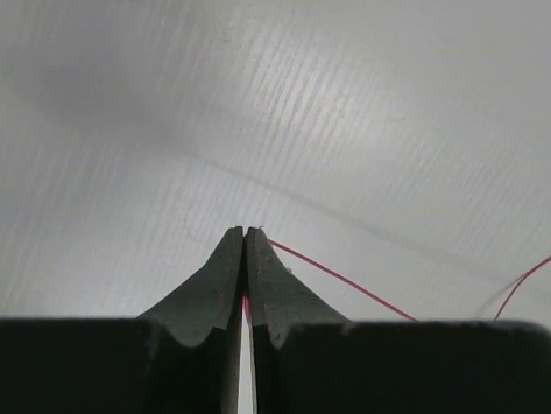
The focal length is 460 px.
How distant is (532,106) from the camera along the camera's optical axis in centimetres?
22.7

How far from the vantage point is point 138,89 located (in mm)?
183

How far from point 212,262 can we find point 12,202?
0.421ft

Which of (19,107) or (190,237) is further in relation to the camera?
(190,237)

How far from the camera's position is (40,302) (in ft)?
0.696

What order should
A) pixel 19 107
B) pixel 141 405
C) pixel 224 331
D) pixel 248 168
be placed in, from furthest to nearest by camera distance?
pixel 248 168 → pixel 19 107 → pixel 224 331 → pixel 141 405

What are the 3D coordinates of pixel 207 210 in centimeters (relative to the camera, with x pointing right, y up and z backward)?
(-3.3, -0.2, -21.1)

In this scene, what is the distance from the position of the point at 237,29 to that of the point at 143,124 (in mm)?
55

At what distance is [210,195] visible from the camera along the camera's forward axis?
209 millimetres

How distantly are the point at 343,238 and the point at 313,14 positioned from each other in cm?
10.7

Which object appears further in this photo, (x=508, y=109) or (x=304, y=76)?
(x=508, y=109)

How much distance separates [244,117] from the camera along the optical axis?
7.79 inches

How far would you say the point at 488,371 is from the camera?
3.2cm

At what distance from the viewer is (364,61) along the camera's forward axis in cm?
20.0

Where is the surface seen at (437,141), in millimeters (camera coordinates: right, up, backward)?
(77, 31, -223)

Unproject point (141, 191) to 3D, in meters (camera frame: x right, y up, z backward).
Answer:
(-0.061, 0.007, -0.201)

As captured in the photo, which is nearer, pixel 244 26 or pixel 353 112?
pixel 244 26

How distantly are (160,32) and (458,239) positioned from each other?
18.1 cm

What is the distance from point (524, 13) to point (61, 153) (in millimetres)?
214

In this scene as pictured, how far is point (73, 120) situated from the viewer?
0.182m

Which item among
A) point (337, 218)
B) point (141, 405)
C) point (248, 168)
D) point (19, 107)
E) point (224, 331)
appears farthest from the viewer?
point (337, 218)

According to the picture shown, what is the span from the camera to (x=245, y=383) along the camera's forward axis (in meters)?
0.091

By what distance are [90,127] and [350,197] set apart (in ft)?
0.405
